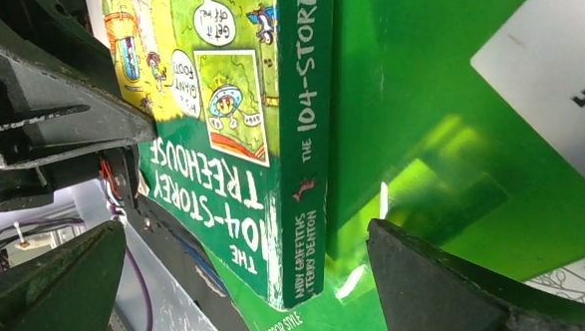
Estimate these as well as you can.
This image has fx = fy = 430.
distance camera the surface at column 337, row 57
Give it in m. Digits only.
0.147
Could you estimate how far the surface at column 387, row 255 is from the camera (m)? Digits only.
0.133
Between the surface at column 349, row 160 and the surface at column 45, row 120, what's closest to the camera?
surface at column 349, row 160
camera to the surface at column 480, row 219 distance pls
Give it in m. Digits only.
0.134
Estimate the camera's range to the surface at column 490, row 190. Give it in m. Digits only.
0.130
